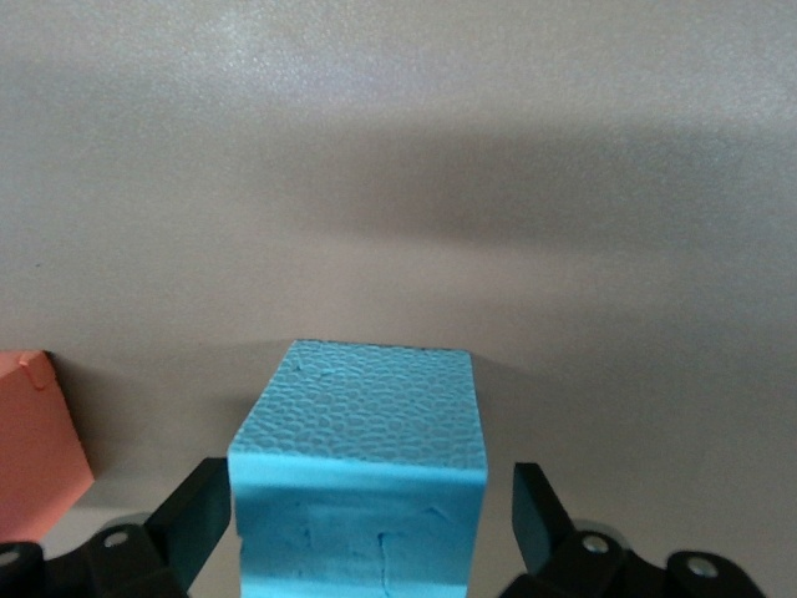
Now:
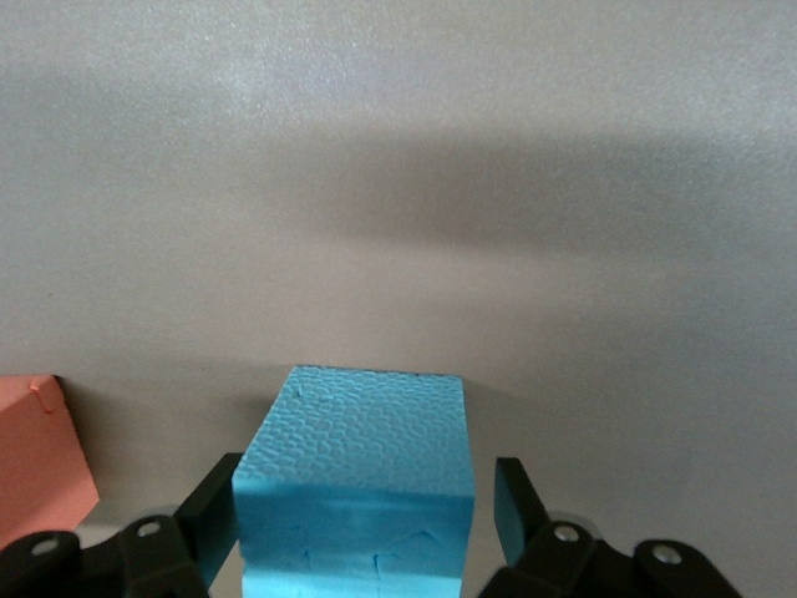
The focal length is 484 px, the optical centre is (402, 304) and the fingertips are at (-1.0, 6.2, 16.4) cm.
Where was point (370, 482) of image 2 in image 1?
[375, 457]
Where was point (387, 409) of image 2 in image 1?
[392, 383]
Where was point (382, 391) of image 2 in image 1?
[387, 365]
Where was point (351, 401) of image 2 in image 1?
[354, 375]
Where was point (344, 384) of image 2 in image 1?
[346, 358]
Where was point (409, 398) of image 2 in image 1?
[415, 372]
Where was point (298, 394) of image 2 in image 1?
[298, 367]
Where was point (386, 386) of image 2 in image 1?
[391, 360]
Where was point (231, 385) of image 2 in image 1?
[228, 361]
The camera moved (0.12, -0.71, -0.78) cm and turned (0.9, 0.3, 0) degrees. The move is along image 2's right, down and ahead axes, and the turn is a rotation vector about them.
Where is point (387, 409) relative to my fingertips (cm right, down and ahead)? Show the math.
Match in image 1: (392, 383)
Lens distortion: small
Without the rotation = (392, 383) rotated by (-0.9, -0.3, 0) degrees = (389, 391)
Shift in y = 391 - 409 = -18 px
Pixels from centre = 391 - 304 = 87 px
Depth = (focal length * move down - pixels from centre * move ahead) / shift = (484 * (-0.71) - 87 * (-0.78)) / (-18) = (-343.64 - (-67.86)) / (-18) = -275.78 / (-18) = 15.3 cm
Right of the camera = (x - centre x) * depth / focal length = (387 - 402) * 15.3 / 484 = -0.5 cm
Down from the camera = (y - centre y) * depth / focal length = (409 - 304) * 15.3 / 484 = 3.3 cm
From the fingertips = (right, down, depth) - fingertips = (-0.5, 3.3, 15.3) - (-1.0, 6.2, 16.4) = (0.5, -2.9, -1.1) cm
Between the fingers? no
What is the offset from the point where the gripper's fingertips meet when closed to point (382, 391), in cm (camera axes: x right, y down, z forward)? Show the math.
Match in image 1: (387, 365)
Lens distortion: small
Without the rotation = (387, 365) rotated by (-0.9, -0.3, 0) degrees = (384, 373)
Shift in y = 373 - 391 = -18 px
Pixels from centre = 373 - 304 = 69 px
Depth = (focal length * move down - pixels from centre * move ahead) / shift = (484 * (-0.71) - 69 * (-0.78)) / (-18) = (-343.64 - (-53.82)) / (-18) = -289.82 / (-18) = 16.1 cm
Right of the camera = (x - centre x) * depth / focal length = (382 - 402) * 16.1 / 484 = -0.7 cm
Down from the camera = (y - centre y) * depth / focal length = (391 - 304) * 16.1 / 484 = 2.9 cm
From the fingertips = (right, down, depth) - fingertips = (-0.7, 2.9, 16.1) - (-1.0, 6.2, 16.4) = (0.3, -3.3, -0.3) cm
Between the fingers? no
